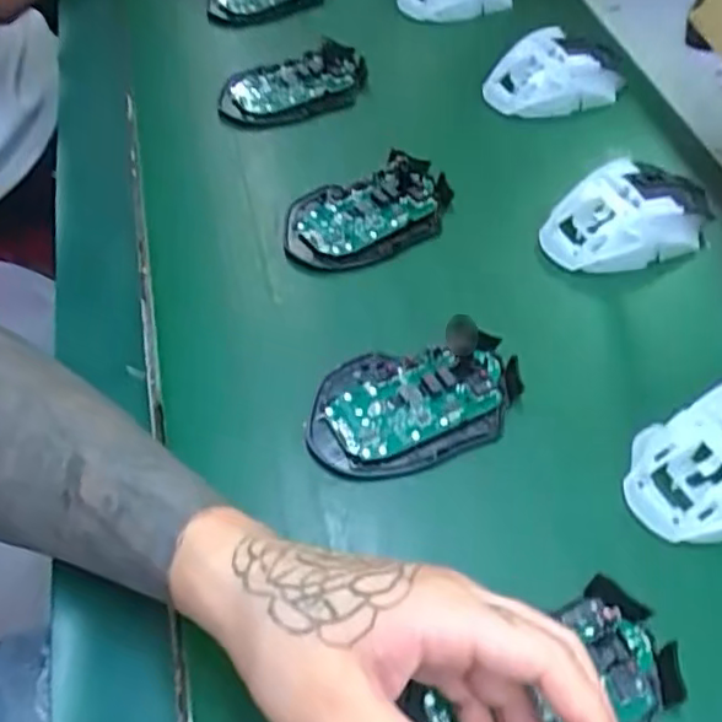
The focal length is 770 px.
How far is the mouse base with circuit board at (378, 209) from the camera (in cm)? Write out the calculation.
Endpoints: (286, 255), (445, 174)
True span ~ 11.4 cm
Span in the image = sqrt((445 - 286)**2 + (255 - 174)**2) = 178 px
Depth = focal length * true span / span in the image = 770 * 11.4 / 178 = 49.3 cm
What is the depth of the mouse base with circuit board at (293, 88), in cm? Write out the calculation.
Endpoints: (220, 116), (365, 60)
True span ~ 11.6 cm
Span in the image = sqrt((365 - 220)**2 + (116 - 60)**2) = 155 px
Depth = focal length * true span / span in the image = 770 * 11.6 / 155 = 57.6 cm
